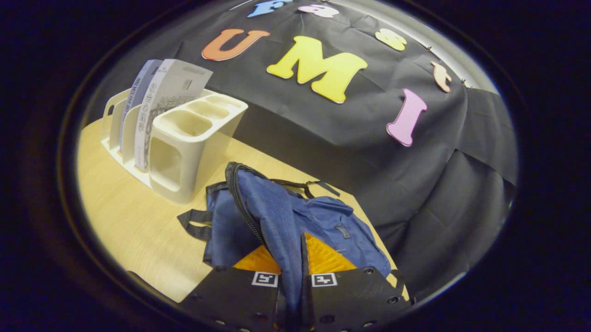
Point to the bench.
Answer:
(124, 217)

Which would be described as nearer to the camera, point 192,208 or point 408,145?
point 192,208

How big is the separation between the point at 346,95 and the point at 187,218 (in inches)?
26.87

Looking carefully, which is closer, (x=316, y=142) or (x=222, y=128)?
(x=222, y=128)

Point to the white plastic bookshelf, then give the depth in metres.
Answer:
[184,152], 0.181 metres

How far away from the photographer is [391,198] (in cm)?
65.9

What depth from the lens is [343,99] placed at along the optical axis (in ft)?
1.674

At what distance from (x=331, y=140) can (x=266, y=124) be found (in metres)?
0.273

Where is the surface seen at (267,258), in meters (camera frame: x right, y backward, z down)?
(-0.017, -0.093, 0.063)

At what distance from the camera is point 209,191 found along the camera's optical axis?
0.265 meters

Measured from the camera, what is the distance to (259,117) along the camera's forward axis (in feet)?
1.861

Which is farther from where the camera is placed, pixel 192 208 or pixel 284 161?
pixel 284 161

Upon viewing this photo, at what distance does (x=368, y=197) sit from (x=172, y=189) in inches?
30.64

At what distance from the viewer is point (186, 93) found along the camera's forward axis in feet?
0.712

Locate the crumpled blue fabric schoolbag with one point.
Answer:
[296, 217]

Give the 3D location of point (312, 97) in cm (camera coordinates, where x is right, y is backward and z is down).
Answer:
(8.4, -52.0, -37.5)

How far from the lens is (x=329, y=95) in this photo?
0.510m

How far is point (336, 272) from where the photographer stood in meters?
0.067

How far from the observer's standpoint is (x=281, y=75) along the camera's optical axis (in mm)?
488

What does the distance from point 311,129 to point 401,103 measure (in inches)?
17.86
